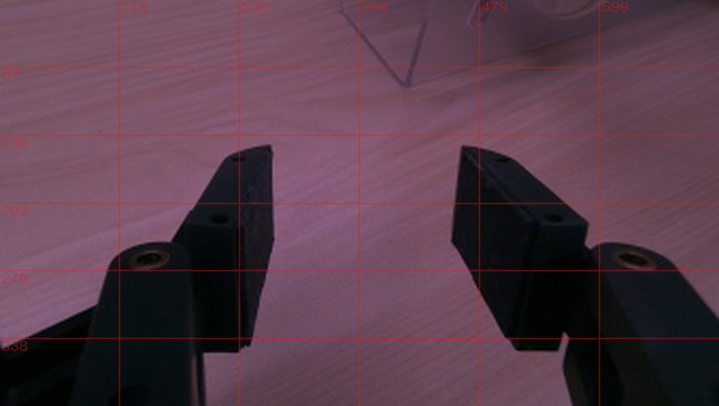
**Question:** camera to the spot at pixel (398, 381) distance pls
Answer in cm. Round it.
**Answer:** Looks like 14 cm.

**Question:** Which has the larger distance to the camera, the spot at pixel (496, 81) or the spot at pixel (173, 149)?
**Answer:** The spot at pixel (496, 81) is further.

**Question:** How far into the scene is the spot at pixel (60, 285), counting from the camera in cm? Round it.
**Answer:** Maybe 14 cm.

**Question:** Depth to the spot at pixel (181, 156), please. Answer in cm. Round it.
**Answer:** Approximately 17 cm.

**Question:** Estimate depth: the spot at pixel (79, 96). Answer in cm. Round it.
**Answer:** 18 cm, roughly.

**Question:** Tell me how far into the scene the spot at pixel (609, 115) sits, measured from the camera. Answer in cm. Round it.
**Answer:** Its depth is about 22 cm.

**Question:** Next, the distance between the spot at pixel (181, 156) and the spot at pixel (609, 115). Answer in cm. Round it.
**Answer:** Looks like 19 cm.

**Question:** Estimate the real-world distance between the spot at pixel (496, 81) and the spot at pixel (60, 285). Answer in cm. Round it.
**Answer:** They're about 19 cm apart.

